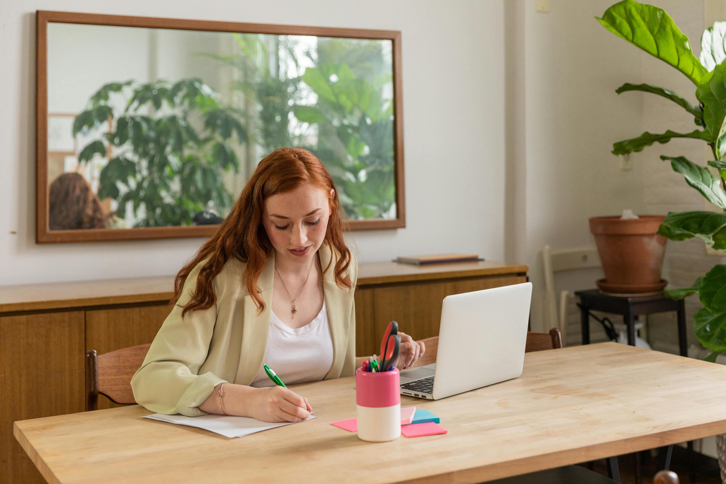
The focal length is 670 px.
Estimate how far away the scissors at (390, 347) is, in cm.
124.9
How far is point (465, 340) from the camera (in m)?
1.522
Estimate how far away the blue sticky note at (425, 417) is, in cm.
132.2
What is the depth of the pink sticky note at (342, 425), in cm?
131.6
